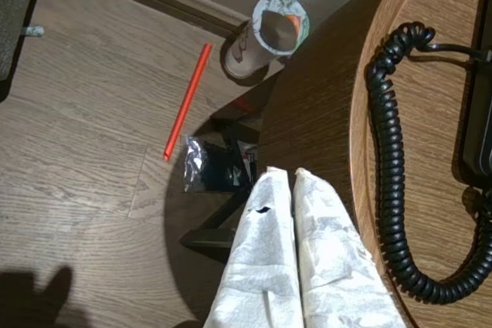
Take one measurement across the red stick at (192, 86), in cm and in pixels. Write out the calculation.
Physical size ≈ 23.8 cm
Edges: (164, 160), (209, 43)
Size in pixels = √((209 - 164)² + (160 - 43)²) = 125 px
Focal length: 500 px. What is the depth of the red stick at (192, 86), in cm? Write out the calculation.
Depth = focal length × physical size / size in pixels = 500 × 23.8 / 125 = 95.2 cm
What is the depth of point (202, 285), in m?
0.925
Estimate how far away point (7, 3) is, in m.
0.559
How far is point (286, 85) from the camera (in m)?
0.430
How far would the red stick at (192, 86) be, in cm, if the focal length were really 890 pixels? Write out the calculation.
Depth = focal length × physical size / size in pixels = 890 × 23.8 / 125 = 169.5 cm
